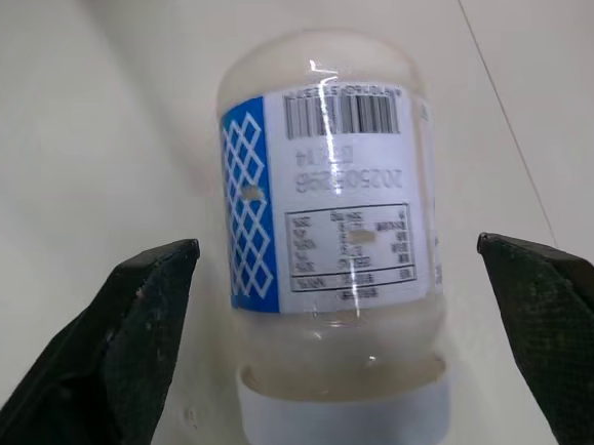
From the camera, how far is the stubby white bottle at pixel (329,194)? 8.3 centimetres.
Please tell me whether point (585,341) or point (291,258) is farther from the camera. Point (291,258).
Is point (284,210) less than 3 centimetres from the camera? No.
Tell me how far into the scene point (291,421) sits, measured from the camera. 8.3 centimetres.
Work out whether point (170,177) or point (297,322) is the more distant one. Point (170,177).
